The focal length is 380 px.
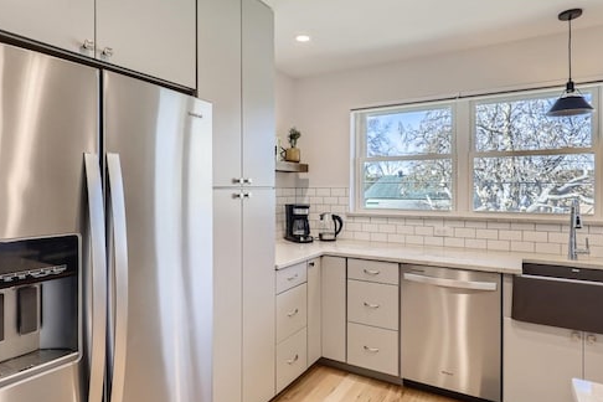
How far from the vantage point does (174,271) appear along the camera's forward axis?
1493mm

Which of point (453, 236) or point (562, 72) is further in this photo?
point (453, 236)

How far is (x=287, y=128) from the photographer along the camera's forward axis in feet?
11.7

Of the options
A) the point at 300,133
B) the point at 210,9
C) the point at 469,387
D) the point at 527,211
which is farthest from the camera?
the point at 300,133

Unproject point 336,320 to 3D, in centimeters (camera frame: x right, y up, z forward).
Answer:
(26, -86, 277)

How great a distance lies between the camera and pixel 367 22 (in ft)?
7.85

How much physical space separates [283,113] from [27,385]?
2797mm

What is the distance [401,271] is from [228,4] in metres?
1.90

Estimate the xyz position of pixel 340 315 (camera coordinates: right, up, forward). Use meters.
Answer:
(0.29, -0.82, 2.75)

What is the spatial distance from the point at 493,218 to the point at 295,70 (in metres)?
2.08

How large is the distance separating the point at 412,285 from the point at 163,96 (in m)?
1.88

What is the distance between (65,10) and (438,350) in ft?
8.32

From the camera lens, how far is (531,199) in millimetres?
2730

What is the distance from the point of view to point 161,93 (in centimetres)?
141

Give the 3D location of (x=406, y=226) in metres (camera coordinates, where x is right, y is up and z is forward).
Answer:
(0.89, -0.21, 3.15)

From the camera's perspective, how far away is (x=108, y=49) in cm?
135

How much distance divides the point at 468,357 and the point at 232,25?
235cm

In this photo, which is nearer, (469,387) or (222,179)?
(222,179)

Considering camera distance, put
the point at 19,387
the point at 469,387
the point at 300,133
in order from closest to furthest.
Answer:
the point at 19,387
the point at 469,387
the point at 300,133

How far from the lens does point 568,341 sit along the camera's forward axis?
2020 mm

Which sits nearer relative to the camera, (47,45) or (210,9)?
(47,45)

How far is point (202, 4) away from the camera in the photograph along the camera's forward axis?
5.74 ft

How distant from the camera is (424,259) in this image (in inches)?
95.2
